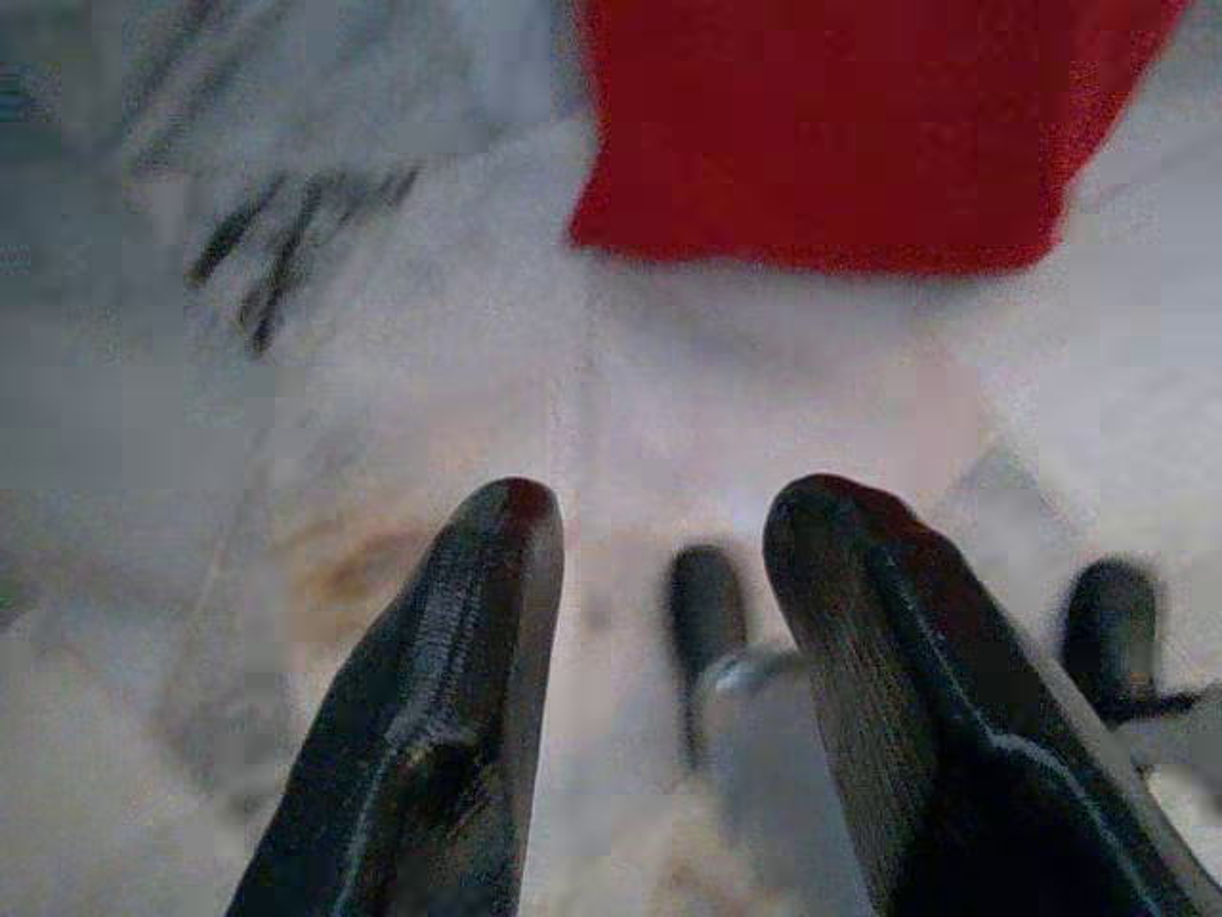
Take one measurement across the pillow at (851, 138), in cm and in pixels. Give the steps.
Actual size ≈ 32.2 cm
Edge pixels: (598, 138), (1106, 138)
Size in the image = 1106 − 598 = 508 px
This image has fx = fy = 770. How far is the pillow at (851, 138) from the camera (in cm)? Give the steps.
Distance = focal length × actual size / size in the image = 770 × 32.2 / 508 = 48.8 cm
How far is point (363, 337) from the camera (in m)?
0.653
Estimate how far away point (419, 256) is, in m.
0.652
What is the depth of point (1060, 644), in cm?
55.3
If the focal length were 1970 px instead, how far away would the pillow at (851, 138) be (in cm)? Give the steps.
Distance = focal length × actual size / size in the image = 1970 × 32.2 / 508 = 124.9 cm
